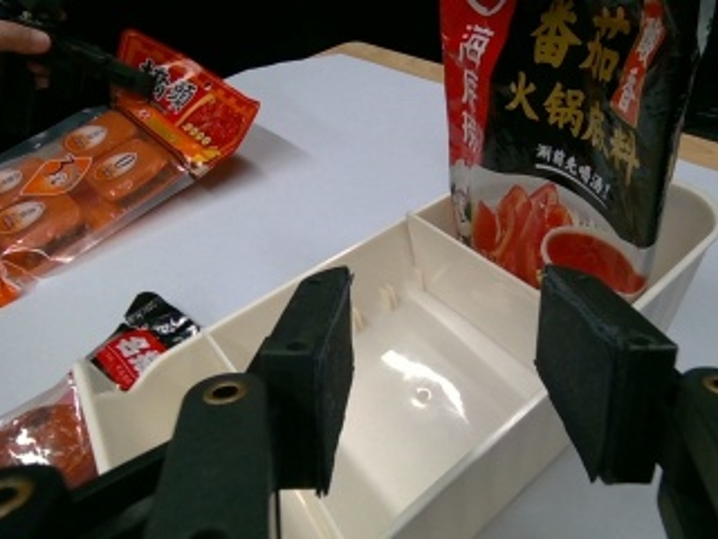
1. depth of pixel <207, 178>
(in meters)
around 0.46 m
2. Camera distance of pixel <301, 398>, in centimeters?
around 7 cm
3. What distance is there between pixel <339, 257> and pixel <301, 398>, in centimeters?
around 19 cm
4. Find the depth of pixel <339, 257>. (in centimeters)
around 26 cm
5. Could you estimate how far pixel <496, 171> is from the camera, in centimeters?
around 22 cm
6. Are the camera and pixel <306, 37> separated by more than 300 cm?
no
